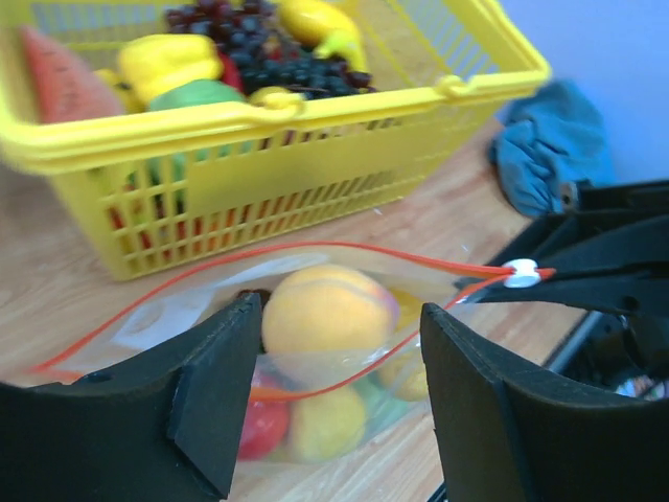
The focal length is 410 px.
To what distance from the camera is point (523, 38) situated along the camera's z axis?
0.404 metres

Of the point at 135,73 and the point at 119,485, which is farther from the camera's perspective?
the point at 135,73

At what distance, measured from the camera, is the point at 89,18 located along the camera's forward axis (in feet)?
1.379

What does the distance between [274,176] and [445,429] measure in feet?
0.875

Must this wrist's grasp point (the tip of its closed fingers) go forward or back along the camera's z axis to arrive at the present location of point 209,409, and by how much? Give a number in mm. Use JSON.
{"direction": "back", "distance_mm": 55}

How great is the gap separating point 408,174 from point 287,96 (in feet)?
0.870

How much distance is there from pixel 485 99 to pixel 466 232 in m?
0.261

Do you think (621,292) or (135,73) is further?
(135,73)

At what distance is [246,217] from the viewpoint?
38.9 cm

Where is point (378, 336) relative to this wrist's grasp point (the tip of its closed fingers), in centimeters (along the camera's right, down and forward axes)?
(2.4, 3.1, 10.0)

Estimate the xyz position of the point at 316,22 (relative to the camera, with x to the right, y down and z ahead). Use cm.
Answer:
(-3.1, -28.6, 50.0)

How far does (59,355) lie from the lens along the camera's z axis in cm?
35.3

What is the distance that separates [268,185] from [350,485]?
287 mm

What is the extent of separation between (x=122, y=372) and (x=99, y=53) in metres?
0.505

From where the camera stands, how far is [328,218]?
19.76 inches

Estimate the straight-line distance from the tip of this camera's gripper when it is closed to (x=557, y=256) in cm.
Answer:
12.3

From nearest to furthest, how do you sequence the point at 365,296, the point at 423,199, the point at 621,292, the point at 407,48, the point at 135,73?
the point at 621,292
the point at 365,296
the point at 135,73
the point at 407,48
the point at 423,199

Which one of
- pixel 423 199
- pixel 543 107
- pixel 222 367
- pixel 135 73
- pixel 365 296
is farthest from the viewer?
pixel 543 107

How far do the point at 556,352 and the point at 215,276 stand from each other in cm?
45.2

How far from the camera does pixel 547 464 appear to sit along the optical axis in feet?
0.197

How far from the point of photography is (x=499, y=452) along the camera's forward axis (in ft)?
0.238

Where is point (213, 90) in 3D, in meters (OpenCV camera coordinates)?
(-0.098, -0.126, 0.312)

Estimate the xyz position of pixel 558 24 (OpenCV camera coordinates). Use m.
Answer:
(0.368, -0.389, 0.681)

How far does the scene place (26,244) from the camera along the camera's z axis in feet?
1.267

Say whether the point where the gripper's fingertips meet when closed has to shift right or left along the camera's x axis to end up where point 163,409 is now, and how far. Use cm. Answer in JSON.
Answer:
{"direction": "left", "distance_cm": 3.0}

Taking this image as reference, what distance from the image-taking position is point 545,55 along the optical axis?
718 millimetres

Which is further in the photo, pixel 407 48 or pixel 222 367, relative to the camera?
pixel 407 48
